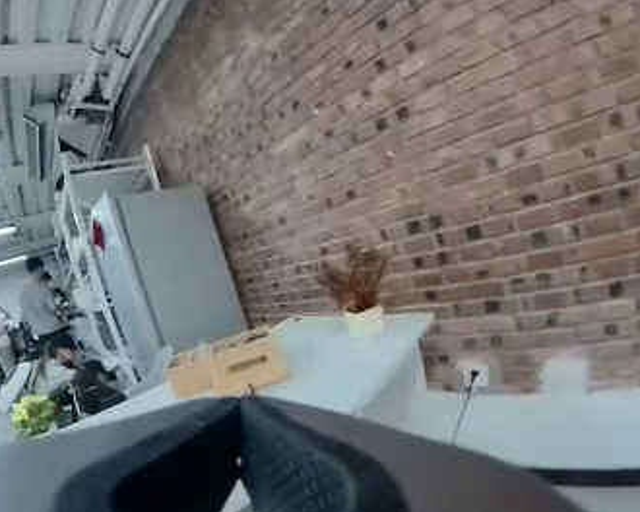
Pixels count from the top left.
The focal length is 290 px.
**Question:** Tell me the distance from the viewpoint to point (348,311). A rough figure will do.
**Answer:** Point (348,311) sits 80 cm from the camera.

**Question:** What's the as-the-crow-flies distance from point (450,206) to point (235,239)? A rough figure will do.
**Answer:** Measured in 3D, the distance from point (450,206) to point (235,239) is 107 cm.

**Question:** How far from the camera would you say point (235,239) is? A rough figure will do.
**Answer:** Point (235,239) sits 154 cm from the camera.

